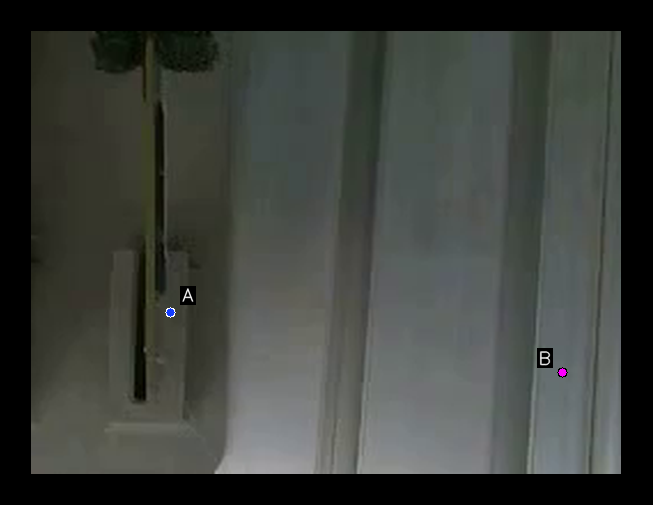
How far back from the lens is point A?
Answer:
18.7 centimetres
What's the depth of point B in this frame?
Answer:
21.7 centimetres
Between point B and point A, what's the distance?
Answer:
9.4 centimetres
